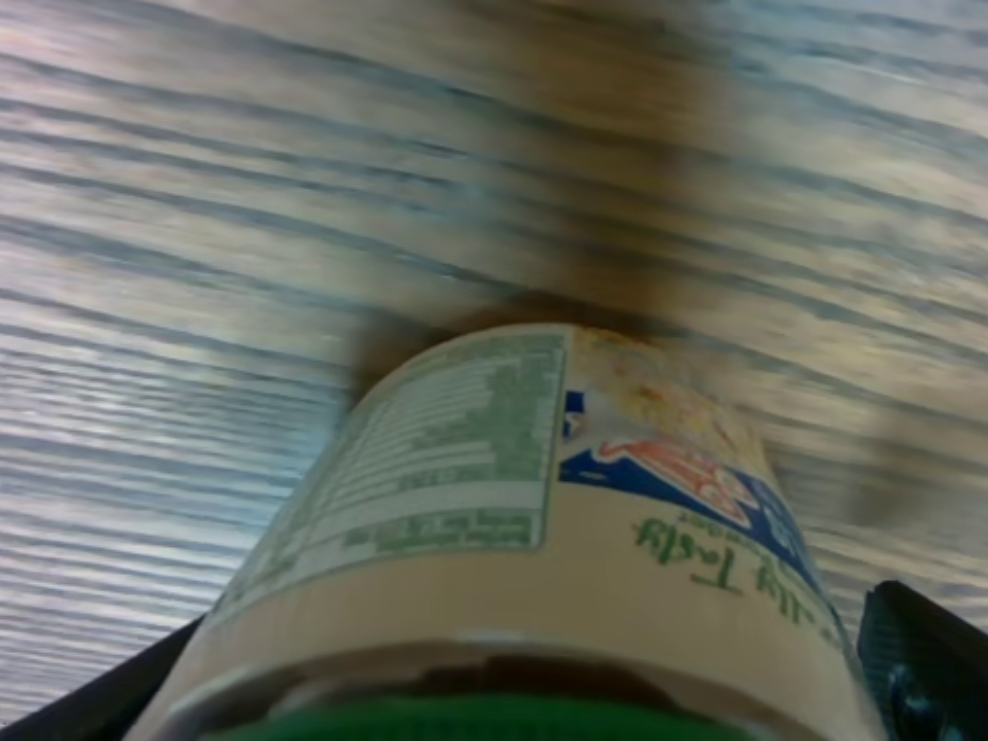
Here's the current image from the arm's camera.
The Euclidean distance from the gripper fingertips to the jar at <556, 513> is 4.2 cm.
